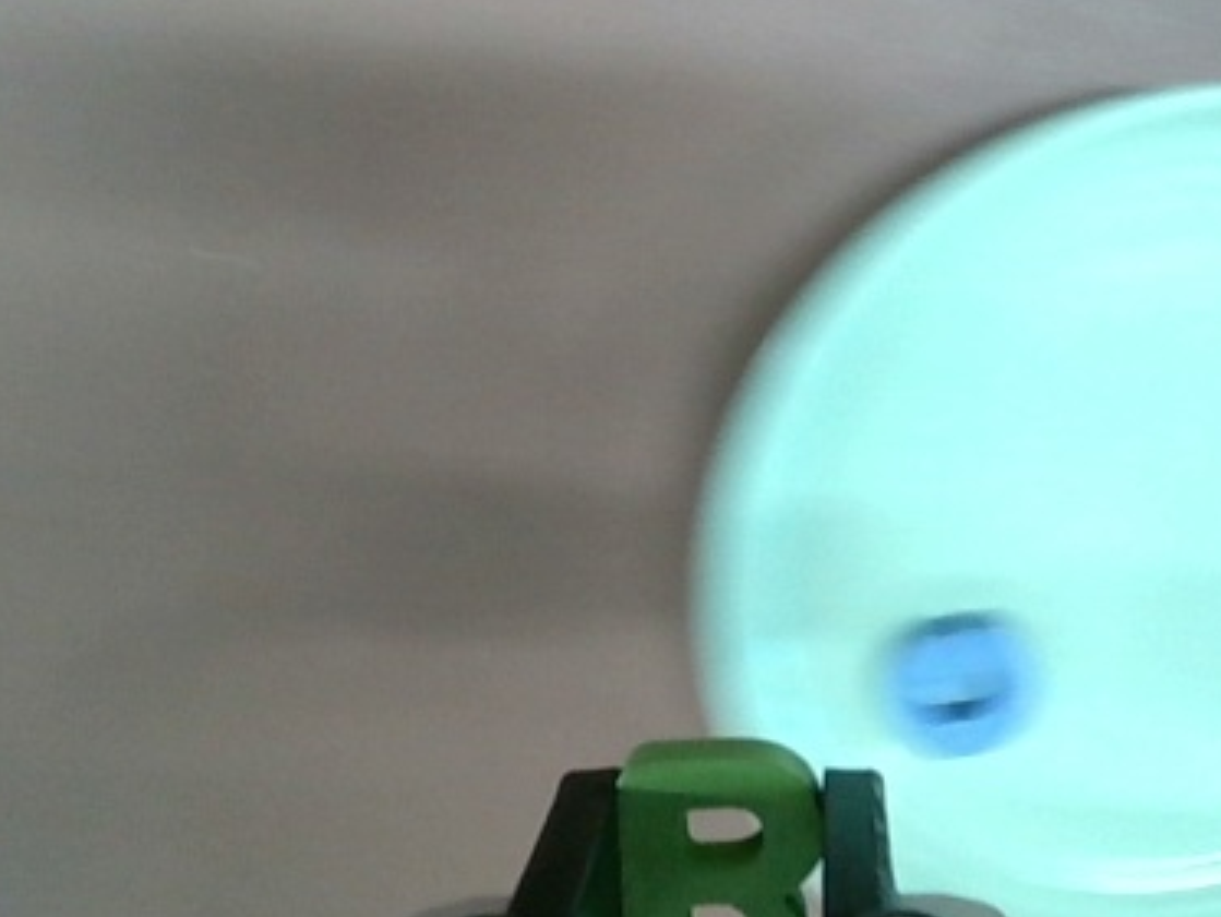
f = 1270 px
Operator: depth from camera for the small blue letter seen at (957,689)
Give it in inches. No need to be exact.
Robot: I'd say 11 inches.
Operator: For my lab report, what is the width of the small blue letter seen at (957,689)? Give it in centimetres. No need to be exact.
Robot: Just about 3 centimetres.
